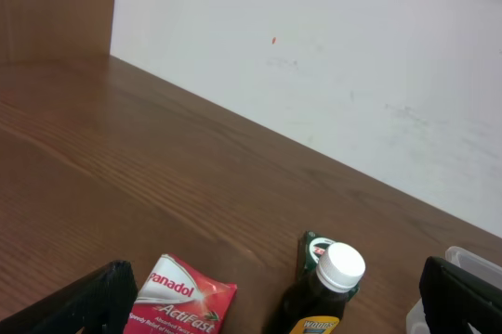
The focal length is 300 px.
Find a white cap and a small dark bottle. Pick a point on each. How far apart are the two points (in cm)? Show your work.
White cap: pixel (341, 265), depth ≈ 20.4 cm
Small dark bottle: pixel (309, 314), depth ≈ 21.7 cm
Offset in the image plane ≈ 4.4 cm
Depth offset = 21.7 - 20.4 = 1.3 cm
Total distance = sqrt(offset in the image plane^2 + depth offset^2) = sqrt(4.4^2 + 1.3^2) = 4.6 cm
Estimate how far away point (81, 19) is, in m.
0.570
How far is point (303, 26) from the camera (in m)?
0.535
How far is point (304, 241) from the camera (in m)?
0.350
